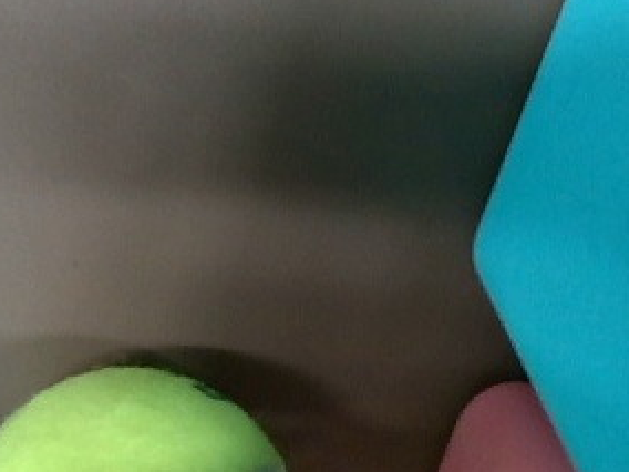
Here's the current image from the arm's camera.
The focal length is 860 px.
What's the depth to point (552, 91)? 6.1 in
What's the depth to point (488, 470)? 6.9 in
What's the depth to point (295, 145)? 6.5 in
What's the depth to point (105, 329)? 6.8 in
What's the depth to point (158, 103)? 6.1 in
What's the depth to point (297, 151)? 6.5 in
